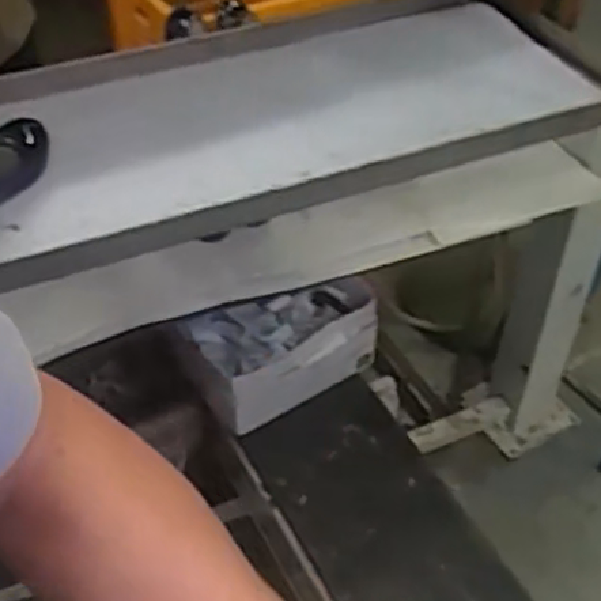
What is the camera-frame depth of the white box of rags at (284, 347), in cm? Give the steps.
Edges: (194, 384), (371, 289)
Physical size parallel to the image plane ≈ 34.5 cm
Size in the image = √((371 − 194)² + (384 − 289)²) = 201 px
Focal length ≈ 850 px
Distance from the camera = focal length × physical size ÷ size in the image = 850 × 34.5 ÷ 201 = 145.9 cm
